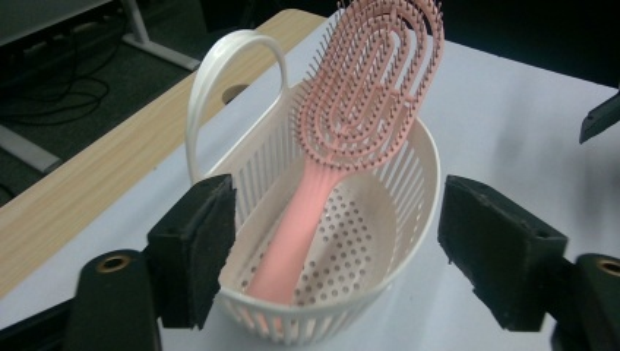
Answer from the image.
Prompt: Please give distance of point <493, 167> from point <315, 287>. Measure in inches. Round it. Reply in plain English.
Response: About 9in apart.

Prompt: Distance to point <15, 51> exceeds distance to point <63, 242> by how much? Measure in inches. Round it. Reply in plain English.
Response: It's 46in deeper.

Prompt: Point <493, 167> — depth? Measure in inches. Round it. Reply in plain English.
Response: Looks like 13in.

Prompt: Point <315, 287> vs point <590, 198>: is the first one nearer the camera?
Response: Yes.

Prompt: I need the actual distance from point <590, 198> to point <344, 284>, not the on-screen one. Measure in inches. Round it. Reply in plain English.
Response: It's about 10in.

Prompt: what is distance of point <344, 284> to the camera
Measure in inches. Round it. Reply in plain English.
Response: I'd estimate 9in.

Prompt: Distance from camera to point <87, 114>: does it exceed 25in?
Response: Yes.

